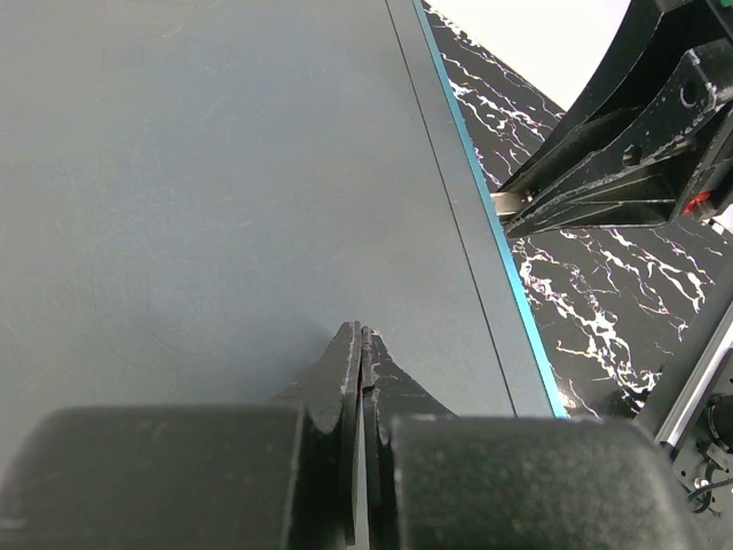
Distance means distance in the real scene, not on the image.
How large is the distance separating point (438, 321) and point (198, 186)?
0.391ft

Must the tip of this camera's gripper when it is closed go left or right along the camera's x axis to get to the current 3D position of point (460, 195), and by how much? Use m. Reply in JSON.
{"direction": "right", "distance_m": 0.045}

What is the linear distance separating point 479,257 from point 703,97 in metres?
0.095

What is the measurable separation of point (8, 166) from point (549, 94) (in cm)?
68.5

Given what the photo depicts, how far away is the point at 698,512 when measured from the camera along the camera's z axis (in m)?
0.494

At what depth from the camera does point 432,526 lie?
0.030 meters

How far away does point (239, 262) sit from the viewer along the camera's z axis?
0.184 metres

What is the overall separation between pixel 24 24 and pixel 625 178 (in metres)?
0.300

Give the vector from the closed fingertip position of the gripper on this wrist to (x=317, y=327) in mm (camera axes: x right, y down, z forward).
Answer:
(-18, 0, 28)

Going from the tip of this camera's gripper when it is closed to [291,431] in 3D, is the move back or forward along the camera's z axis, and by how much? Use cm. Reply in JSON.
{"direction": "back", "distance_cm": 11.5}

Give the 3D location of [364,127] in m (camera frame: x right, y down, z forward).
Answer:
(-0.002, -0.074, 0.219)

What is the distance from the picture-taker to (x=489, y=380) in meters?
0.177

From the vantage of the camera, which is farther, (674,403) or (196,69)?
(674,403)

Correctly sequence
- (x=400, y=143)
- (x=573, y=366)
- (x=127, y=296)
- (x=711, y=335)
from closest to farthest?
(x=127, y=296)
(x=400, y=143)
(x=573, y=366)
(x=711, y=335)

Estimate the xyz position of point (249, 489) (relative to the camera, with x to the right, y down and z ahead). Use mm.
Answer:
(-8, 14, 31)

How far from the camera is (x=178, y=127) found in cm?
20.6

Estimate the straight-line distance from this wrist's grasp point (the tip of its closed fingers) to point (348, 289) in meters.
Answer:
0.039

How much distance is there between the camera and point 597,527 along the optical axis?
0.030m

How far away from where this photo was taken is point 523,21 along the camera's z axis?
0.674 m

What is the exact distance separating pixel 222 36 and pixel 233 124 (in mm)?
59

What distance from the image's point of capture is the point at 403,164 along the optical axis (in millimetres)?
213

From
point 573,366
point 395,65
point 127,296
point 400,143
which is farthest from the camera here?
point 573,366

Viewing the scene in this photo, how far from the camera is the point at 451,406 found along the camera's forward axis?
171 millimetres

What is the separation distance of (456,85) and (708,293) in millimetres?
452

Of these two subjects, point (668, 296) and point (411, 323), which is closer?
point (411, 323)

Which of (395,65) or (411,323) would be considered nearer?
(411,323)

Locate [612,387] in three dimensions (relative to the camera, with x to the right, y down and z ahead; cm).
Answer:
(29.3, 13.1, 53.2)
